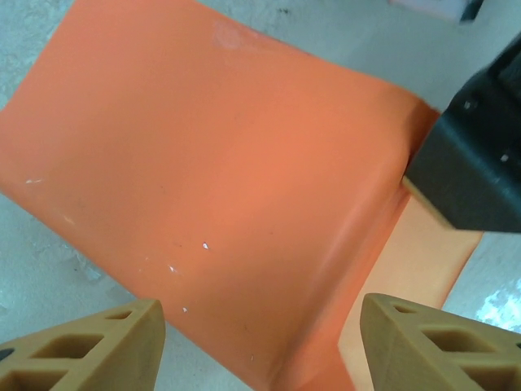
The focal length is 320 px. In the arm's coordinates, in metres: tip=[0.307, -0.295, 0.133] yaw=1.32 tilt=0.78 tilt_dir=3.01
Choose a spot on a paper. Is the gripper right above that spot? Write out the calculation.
Paper: at (219, 179)
Spot straight below the gripper: (270, 305)
Gap right in the picture ~ -0.024 m
Gap up in the picture ~ 0.056 m
Picture right, in the arm's axes = (cos(yaw), sin(yaw)) = (cos(1.32), sin(1.32)) = (0.248, 0.969)
Picture up, in the arm's axes = (-sin(yaw), cos(yaw)) = (-0.969, 0.248)
Move = gap right * picture right + gap up * picture up = -0.024 * (0.248, 0.969) + 0.056 * (-0.969, 0.248) = (-0.060, -0.009) m
Goal = tip + move = (0.307, -0.295) + (-0.060, -0.009) = (0.247, -0.304) m
Length of the move = sqrt((-0.060)**2 + (-0.009)**2) = 0.061 m
Lined up (within 0.02 m)? 0.061 >= 0.02, so no
